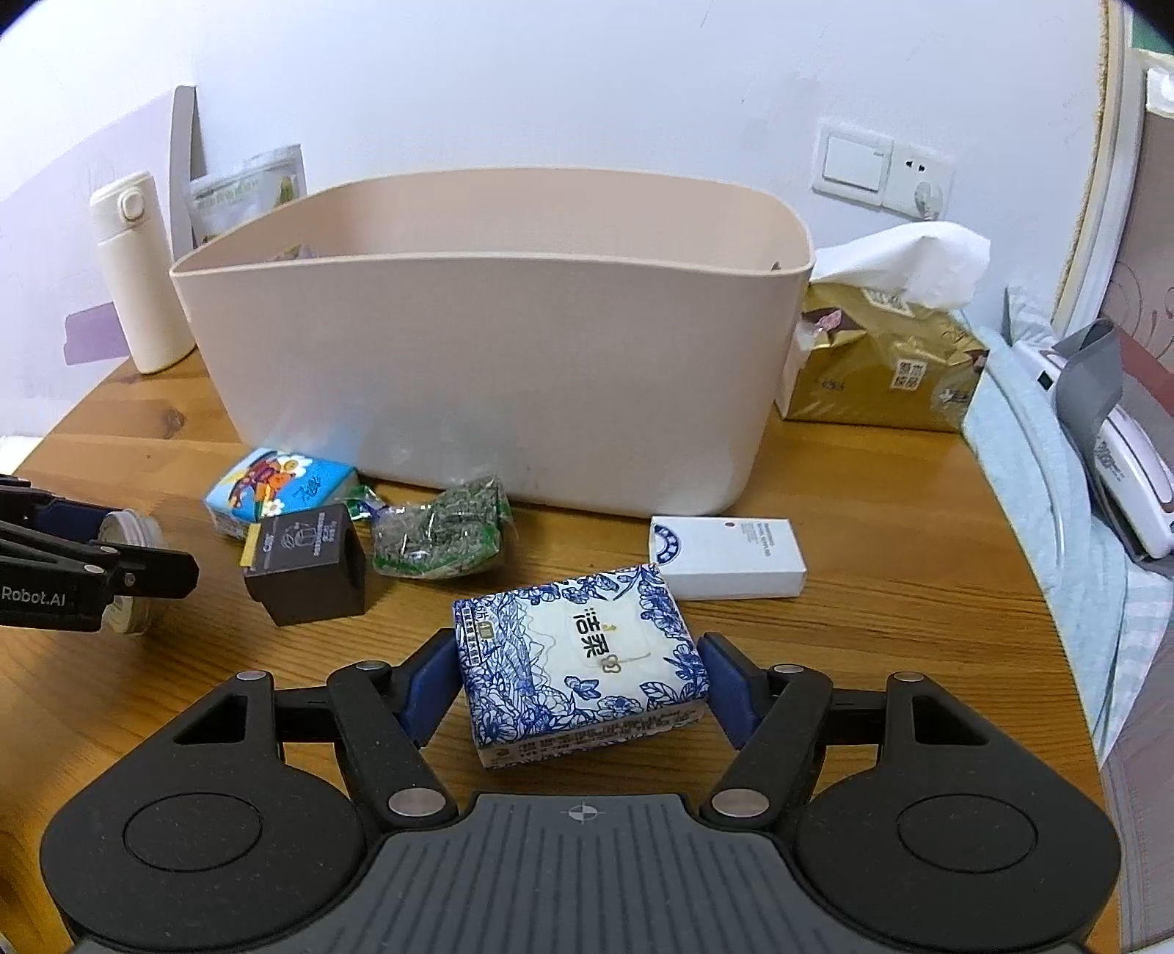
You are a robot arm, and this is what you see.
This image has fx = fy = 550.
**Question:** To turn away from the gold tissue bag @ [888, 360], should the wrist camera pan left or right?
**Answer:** left

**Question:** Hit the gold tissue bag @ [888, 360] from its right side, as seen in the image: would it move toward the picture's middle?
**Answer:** yes

